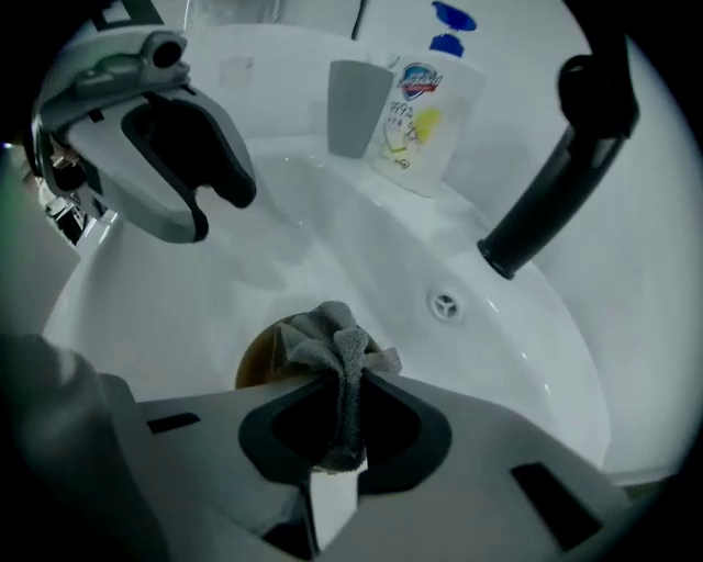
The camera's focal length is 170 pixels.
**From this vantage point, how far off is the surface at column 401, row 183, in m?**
~0.160 meters

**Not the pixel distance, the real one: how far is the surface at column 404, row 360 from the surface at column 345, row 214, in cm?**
~17.9 centimeters

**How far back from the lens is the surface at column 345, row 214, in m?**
~0.187 meters

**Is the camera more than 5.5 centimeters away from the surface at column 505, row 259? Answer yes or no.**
yes

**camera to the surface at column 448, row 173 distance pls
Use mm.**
~185 millimeters

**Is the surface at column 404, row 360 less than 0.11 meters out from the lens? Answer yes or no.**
no

